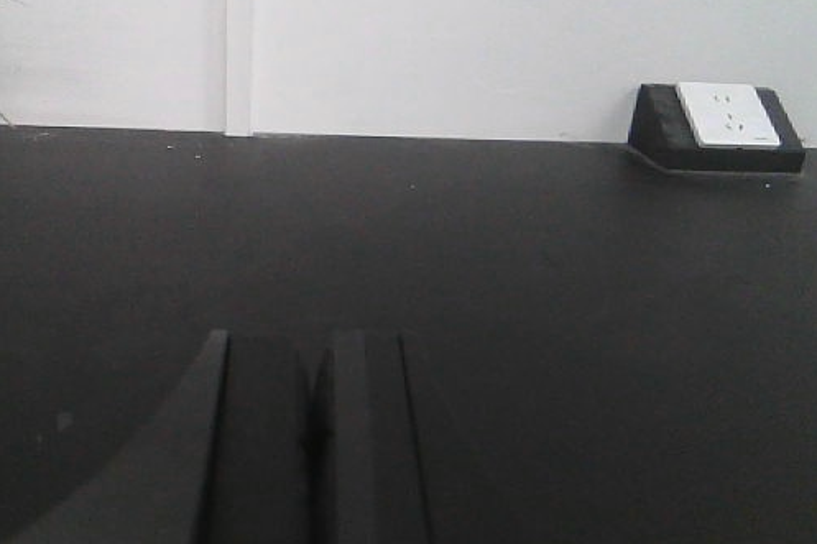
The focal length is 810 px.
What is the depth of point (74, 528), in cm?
7.7
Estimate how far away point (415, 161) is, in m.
0.804
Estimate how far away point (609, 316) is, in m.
0.523
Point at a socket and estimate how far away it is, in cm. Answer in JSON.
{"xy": [722, 122], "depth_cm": 83.5}
